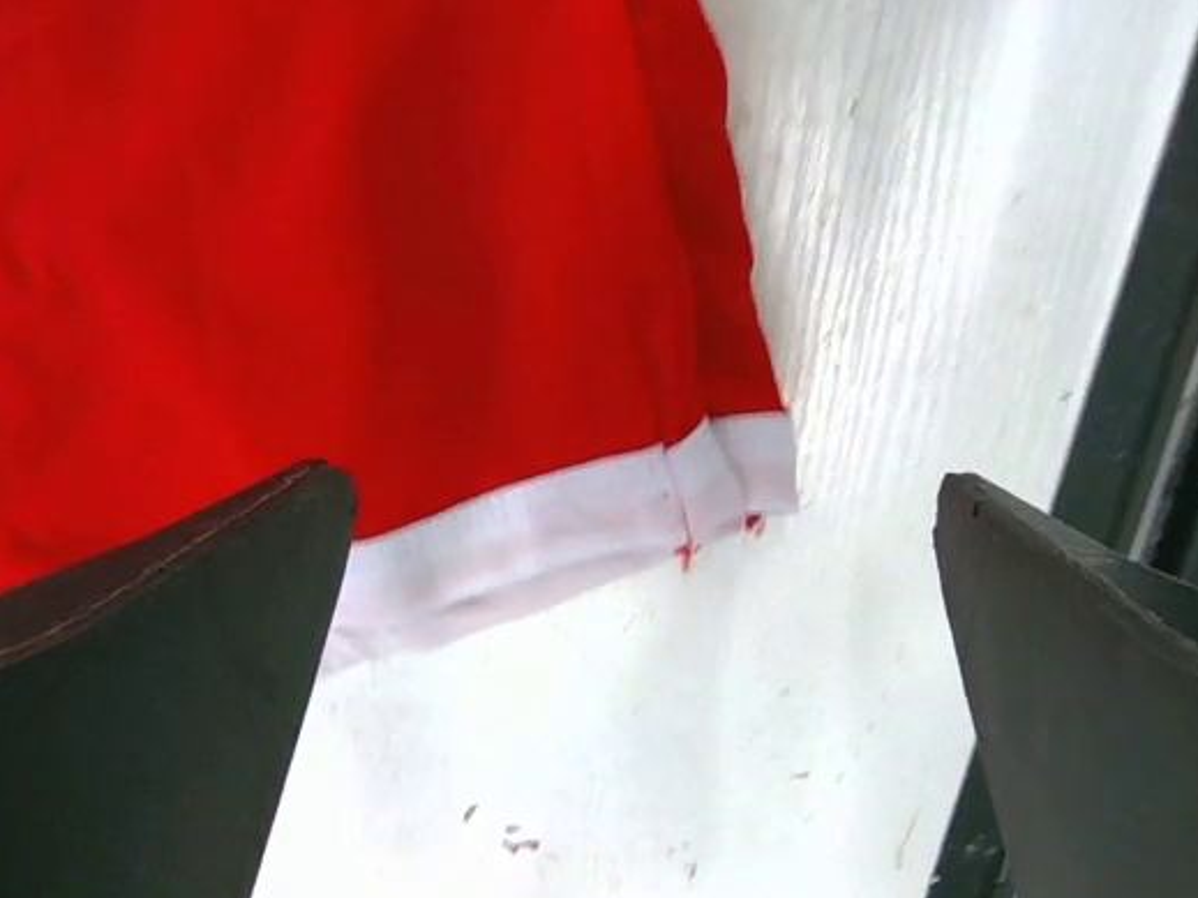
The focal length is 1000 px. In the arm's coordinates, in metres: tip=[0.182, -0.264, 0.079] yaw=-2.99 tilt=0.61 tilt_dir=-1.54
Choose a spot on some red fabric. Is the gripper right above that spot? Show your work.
Red fabric: pixel (220, 197)
Going straight down, the gripper lands at: (628, 389)
Error right in the picture ≈ -0.076 m
Error up in the picture ≈ 0.038 m
Picture right, in the arm's axes = (cos(yaw), sin(yaw)) = (cos(-2.99), sin(-2.99)) = (-0.989, -0.151)
Picture up, in the arm's axes = (-sin(yaw), cos(yaw)) = (0.151, -0.989)
Move = error right × picture right + error up × picture up = -0.076 × (-0.989, -0.151) + 0.038 × (0.151, -0.989) = (0.081, -0.026) m
New position = tip + move = (0.182, -0.264) + (0.081, -0.026) = (0.263, -0.290) m
Distance to move = √(0.081² + (-0.026)²) = 0.085 m
Lined up (within 0.02 m)? 0.085 ≥ 0.02, so no
